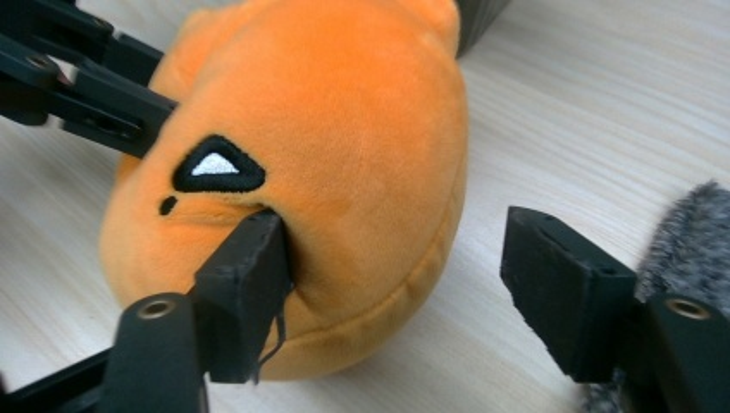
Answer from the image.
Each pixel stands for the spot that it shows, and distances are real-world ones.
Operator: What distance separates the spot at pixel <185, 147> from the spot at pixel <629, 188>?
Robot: Approx. 0.21 m
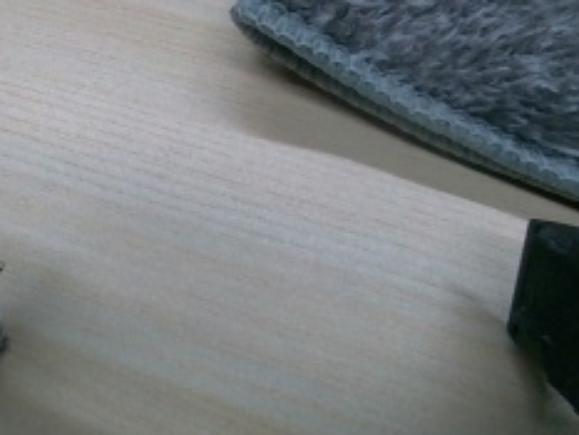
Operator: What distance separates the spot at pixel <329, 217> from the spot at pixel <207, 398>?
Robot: Approx. 0.04 m
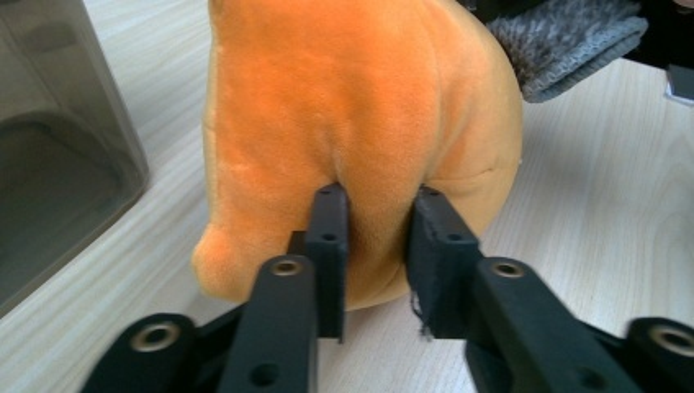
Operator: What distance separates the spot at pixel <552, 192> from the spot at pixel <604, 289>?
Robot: Approx. 0.06 m
